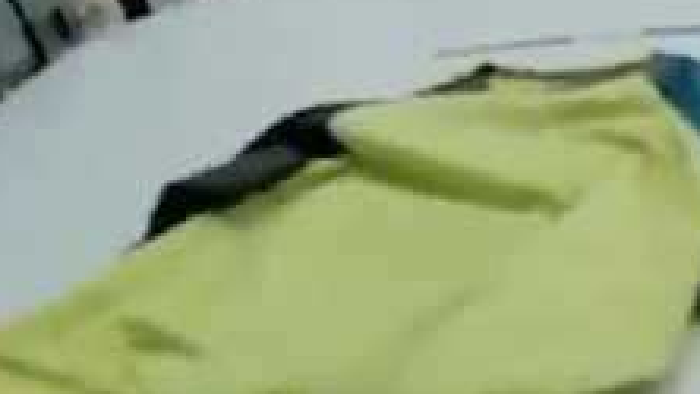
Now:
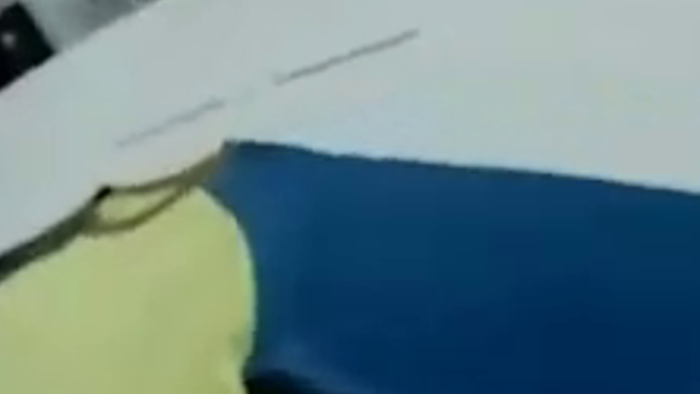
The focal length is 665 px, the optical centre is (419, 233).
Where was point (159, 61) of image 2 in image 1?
out of view
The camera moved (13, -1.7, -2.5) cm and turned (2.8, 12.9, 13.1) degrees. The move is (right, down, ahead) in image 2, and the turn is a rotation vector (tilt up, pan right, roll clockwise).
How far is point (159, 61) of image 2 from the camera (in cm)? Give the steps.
Same point in image 1: out of view, so can't triangulate
Depth: about 72.0 cm
